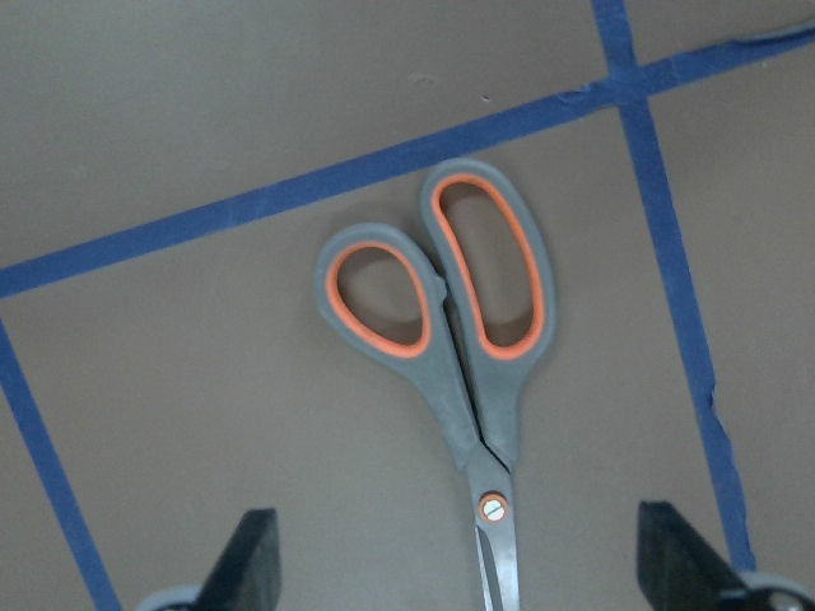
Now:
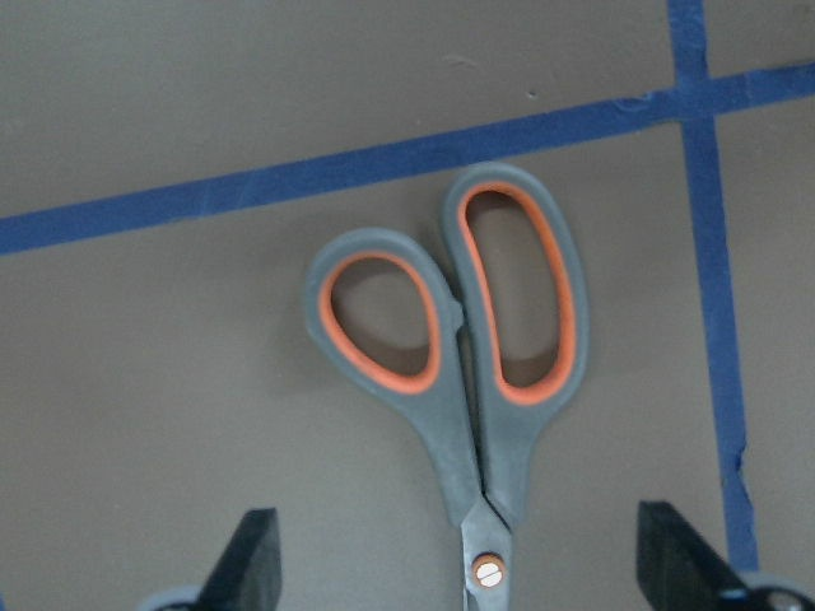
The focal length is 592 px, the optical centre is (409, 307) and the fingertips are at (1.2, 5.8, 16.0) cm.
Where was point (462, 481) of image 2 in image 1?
[461, 430]
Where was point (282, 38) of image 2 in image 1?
[278, 78]
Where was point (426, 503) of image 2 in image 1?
[434, 453]
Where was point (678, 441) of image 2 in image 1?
[651, 384]
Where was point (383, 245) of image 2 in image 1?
[374, 236]
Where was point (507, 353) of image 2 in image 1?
[490, 318]
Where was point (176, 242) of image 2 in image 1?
[210, 251]
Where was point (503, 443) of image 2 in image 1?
[492, 394]
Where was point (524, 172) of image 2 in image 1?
[484, 164]
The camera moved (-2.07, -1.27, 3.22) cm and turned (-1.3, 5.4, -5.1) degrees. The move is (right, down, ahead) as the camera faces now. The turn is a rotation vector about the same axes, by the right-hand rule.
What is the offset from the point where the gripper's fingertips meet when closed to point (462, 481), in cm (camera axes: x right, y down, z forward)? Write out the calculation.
Match in image 1: (461, 430)
Lens distortion: small
With the camera's turn undone = (461, 430) rotated by (1.3, -5.4, 5.1) degrees = (395, 417)
Parallax in x = 395 - 462 = -67 px
Pixels from centre = 395 - 409 = -14 px
Depth = (focal length * move right - pixels from centre * move ahead) / parallax = (592 * (-2.07) - (-14) * 3.22) / (-67) = (-1225.44 - (-45.08)) / (-67) = -1180.36 / (-67) = 17.6 cm
Right of the camera = (x - centre x) * depth / focal length = (462 - 409) * 17.6 / 592 = 1.6 cm
Down from the camera = (y - centre y) * depth / focal length = (481 - 307) * 17.6 / 592 = 5.2 cm
Offset = (right, down, depth) - fingertips = (1.6, 5.2, 17.6) - (1.2, 5.8, 16.0) = (0.4, -0.6, 1.6) cm
Between the fingers? no
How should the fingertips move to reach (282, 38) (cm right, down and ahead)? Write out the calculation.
Match in image 1: (278, 78)
Lens distortion: small
With the camera's turn undone = (278, 78) rotated by (1.3, -5.4, 5.1) degrees = (239, 43)
Parallax in x = 239 - 282 = -43 px
Pixels from centre = 239 - 409 = -170 px
Depth = (focal length * move right - pixels from centre * move ahead) / parallax = (592 * (-2.07) - (-170) * 3.22) / (-43) = (-1225.44 - (-547.4)) / (-43) = -678.04 / (-43) = 15.8 cm
Right of the camera = (x - centre x) * depth / focal length = (282 - 409) * 15.8 / 592 = -3.4 cm
Down from the camera = (y - centre y) * depth / focal length = (38 - 307) * 15.8 / 592 = -7.2 cm
Offset = (right, down, depth) - fingertips = (-3.4, -7.2, 15.8) - (1.2, 5.8, 16.0) = (-4.6, -13.0, -0.2) cm
Between the fingers? no
